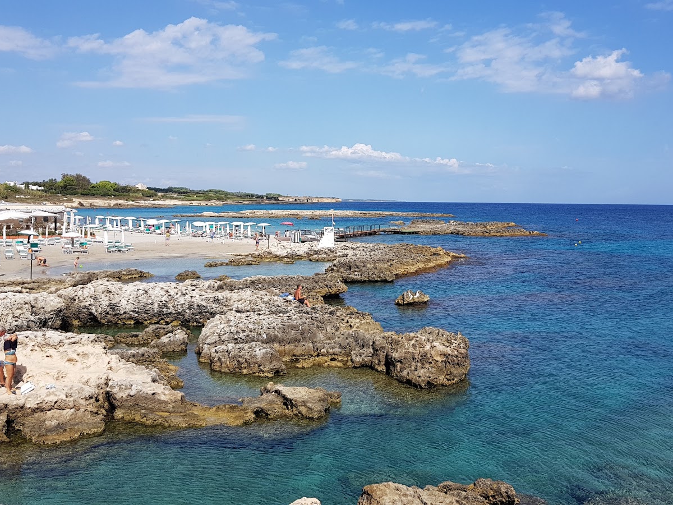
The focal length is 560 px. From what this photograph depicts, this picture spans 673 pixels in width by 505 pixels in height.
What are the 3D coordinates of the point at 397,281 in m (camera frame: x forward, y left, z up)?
(39.44, -4.30, -2.04)

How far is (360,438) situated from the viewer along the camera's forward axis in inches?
547

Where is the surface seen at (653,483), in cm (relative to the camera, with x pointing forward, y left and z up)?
(1174, -681, -497)

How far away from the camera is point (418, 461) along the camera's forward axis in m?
12.7

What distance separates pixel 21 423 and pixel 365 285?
2590 cm

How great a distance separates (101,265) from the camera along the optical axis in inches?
1573

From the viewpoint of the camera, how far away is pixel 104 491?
1155cm

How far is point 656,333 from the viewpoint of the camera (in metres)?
24.8

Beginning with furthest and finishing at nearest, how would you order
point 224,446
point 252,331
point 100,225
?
point 100,225, point 252,331, point 224,446

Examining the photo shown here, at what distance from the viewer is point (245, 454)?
13030 mm

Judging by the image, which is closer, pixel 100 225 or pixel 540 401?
pixel 540 401

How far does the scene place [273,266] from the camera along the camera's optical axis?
44.0m

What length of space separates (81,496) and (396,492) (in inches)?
246

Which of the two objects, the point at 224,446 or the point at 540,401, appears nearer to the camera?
the point at 224,446

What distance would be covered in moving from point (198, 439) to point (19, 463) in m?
3.75

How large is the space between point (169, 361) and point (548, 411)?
41.7 feet

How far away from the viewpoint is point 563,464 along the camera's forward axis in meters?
12.7

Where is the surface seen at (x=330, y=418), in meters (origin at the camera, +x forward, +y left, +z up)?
(15.12, 0.16, -4.44)

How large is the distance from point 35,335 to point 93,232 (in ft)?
152

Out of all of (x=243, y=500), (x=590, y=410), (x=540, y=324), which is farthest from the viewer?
(x=540, y=324)

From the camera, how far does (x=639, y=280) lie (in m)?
40.4

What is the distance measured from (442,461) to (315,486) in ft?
10.0

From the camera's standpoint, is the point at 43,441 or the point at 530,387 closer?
the point at 43,441
